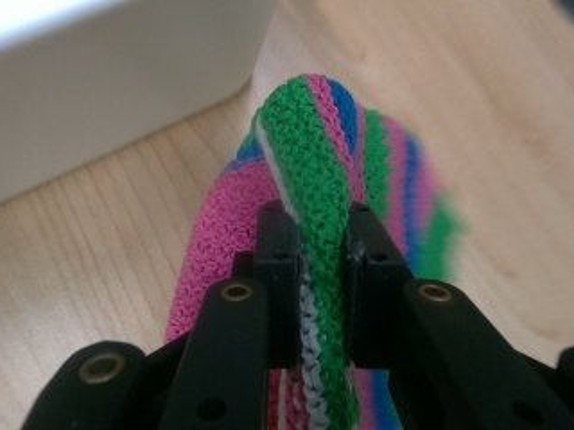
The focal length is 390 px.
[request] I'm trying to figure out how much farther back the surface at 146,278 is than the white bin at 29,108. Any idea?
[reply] 5.7 centimetres.
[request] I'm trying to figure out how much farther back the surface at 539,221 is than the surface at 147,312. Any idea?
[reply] 5.3 centimetres.
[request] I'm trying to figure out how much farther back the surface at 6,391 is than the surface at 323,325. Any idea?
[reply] 5.8 centimetres.
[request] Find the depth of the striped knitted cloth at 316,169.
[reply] 9.3 centimetres.
